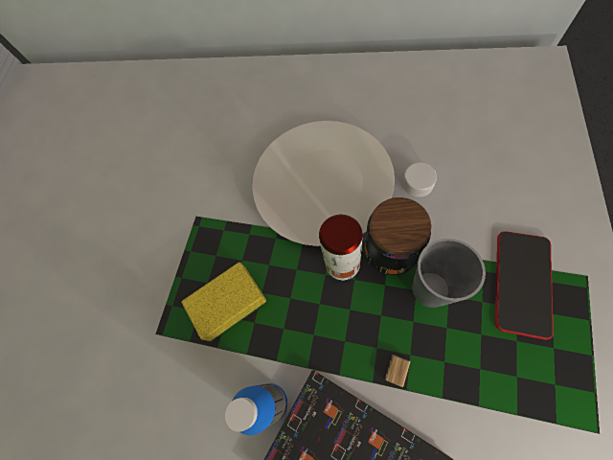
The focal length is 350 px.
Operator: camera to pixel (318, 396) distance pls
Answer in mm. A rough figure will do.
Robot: Roughly 465 mm.
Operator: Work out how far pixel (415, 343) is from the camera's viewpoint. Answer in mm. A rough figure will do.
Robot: Roughly 492 mm.
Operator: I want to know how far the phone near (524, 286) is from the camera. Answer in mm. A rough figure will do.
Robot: Roughly 496 mm.
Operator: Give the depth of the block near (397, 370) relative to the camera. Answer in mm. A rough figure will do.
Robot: Roughly 468 mm.
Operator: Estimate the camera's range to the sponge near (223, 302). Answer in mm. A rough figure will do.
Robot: Roughly 507 mm.
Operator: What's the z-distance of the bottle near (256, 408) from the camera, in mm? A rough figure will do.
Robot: Roughly 363 mm.
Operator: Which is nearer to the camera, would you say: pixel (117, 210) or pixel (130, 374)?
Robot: Pixel (130, 374).
